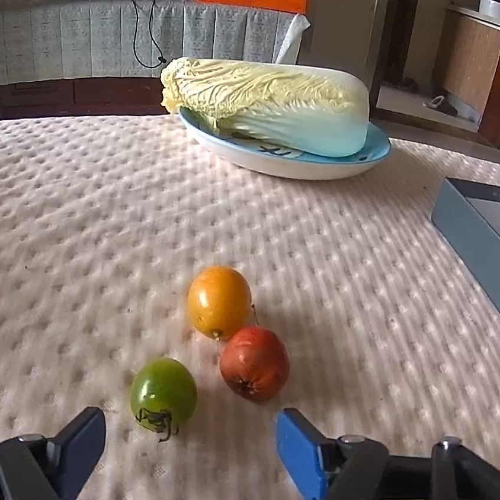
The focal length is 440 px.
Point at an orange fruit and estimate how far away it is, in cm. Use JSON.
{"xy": [217, 299], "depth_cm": 20.6}
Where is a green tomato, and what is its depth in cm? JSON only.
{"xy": [164, 387], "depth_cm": 17.2}
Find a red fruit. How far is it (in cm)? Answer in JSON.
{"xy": [253, 361], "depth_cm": 18.2}
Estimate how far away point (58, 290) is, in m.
0.243
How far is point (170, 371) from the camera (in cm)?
17.7
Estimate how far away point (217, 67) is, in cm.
35.6
